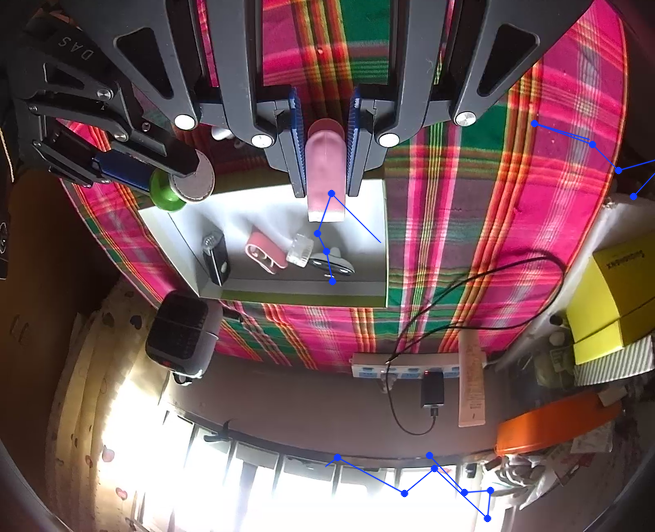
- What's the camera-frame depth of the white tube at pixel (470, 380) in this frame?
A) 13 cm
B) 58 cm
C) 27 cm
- C
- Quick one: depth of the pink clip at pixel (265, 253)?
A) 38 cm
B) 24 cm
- B
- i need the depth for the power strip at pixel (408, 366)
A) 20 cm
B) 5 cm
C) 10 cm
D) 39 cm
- D
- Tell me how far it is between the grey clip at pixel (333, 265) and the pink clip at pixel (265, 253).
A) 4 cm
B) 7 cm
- B
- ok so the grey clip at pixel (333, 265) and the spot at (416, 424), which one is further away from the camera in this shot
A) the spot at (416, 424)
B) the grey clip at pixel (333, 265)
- A
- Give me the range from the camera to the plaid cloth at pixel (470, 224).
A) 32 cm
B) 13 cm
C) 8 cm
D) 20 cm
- D
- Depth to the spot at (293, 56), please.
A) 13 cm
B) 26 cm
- A
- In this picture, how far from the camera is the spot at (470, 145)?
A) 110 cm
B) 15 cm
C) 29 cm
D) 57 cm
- B
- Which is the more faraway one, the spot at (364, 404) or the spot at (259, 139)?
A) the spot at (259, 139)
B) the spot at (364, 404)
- B
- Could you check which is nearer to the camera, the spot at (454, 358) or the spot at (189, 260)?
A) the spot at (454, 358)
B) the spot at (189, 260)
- B
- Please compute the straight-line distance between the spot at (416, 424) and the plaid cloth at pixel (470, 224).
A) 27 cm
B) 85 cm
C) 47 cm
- C
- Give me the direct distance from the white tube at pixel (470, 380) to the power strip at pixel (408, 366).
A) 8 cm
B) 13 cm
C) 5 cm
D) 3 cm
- B
